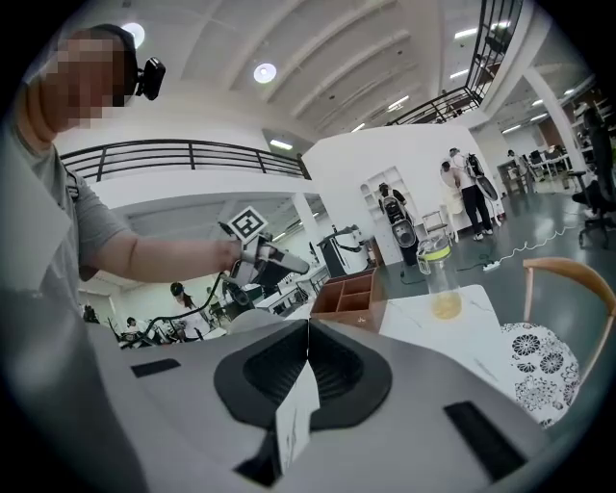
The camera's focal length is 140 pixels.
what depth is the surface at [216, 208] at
It's 2.68 m away.
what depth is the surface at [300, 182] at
It's 3.41 m away.
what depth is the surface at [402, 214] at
It's 2.03 m away.
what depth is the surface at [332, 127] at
It's 5.65 m away.
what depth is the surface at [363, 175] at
It's 3.00 m away.
